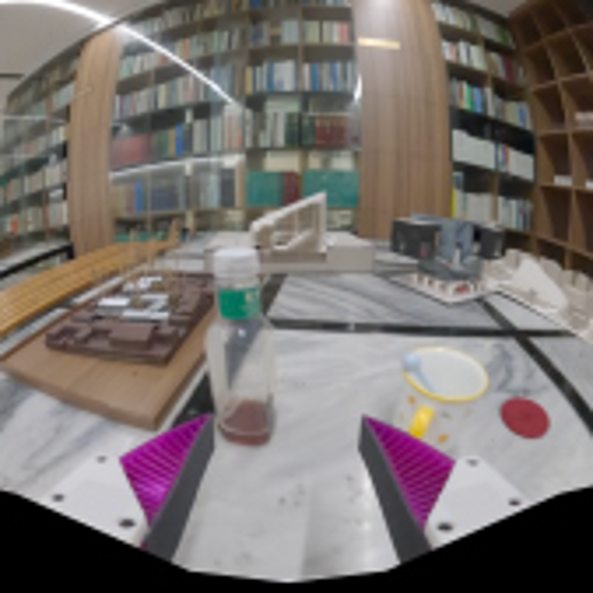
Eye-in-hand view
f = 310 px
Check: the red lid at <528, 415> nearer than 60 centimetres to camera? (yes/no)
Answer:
Yes.
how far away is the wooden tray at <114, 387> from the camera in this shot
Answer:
37.2 centimetres.
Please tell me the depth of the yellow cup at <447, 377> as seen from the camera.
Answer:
32.0 centimetres.
